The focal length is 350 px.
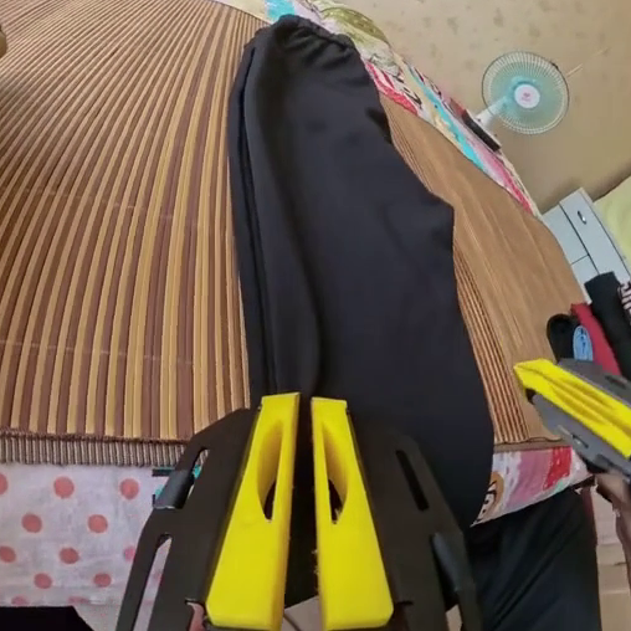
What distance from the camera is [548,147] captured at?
1.84 metres

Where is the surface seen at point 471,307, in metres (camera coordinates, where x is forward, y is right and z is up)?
(0.481, 0.222, 0.019)

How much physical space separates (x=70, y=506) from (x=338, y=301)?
0.740 ft

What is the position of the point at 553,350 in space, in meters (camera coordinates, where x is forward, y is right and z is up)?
(0.678, 0.526, -0.050)

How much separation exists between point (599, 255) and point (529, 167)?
28.29 inches

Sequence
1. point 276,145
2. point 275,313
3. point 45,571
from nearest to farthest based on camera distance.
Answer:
point 45,571 < point 275,313 < point 276,145

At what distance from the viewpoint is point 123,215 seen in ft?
0.75

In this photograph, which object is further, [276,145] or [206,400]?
[276,145]

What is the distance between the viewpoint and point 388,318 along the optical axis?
11.42 inches

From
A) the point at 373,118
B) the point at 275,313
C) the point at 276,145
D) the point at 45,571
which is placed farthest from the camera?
the point at 373,118

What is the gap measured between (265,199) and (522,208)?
126.9cm

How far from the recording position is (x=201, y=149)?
313mm

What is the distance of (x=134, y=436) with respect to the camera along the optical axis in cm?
16.0

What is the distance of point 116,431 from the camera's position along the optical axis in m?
0.15

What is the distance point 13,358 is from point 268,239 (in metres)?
0.18

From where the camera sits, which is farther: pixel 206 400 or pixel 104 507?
pixel 206 400

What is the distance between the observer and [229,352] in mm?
221

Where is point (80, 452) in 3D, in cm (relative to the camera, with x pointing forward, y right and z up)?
(14.1, -11.8, -6.1)

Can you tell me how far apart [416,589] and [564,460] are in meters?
0.60

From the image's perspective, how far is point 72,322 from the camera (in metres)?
0.17

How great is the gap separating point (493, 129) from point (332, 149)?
184.9 cm

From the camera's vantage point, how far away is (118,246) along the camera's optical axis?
21.4cm

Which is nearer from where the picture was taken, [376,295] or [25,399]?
[25,399]
